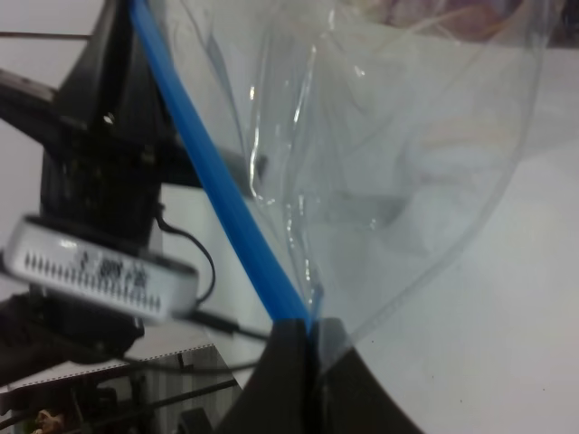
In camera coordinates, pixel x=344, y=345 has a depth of 10 cm.
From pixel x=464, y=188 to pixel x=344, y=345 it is 17 cm.
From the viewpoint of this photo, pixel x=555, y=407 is 22 cm away.
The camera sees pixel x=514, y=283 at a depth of 24 cm.
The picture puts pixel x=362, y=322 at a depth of 33 cm.
